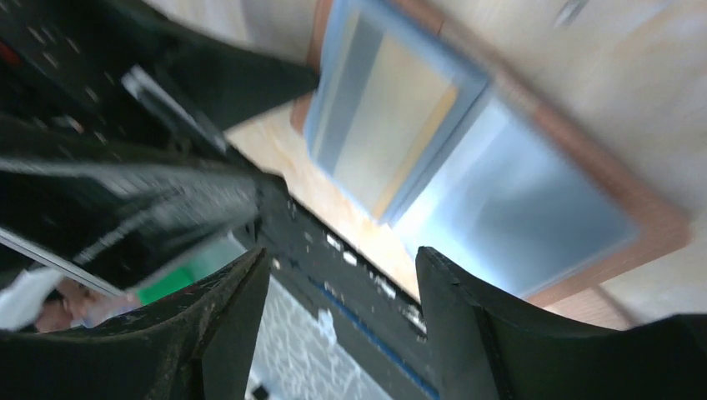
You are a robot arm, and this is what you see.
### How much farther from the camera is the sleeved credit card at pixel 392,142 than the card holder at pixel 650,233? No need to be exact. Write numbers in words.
forty-seven millimetres

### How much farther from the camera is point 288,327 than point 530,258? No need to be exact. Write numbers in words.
two hundred forty-six millimetres

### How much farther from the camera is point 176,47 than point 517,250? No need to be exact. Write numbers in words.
twenty-three millimetres

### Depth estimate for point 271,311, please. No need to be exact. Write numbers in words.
four hundred seven millimetres

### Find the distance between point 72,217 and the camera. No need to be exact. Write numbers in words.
one hundred twenty-nine millimetres

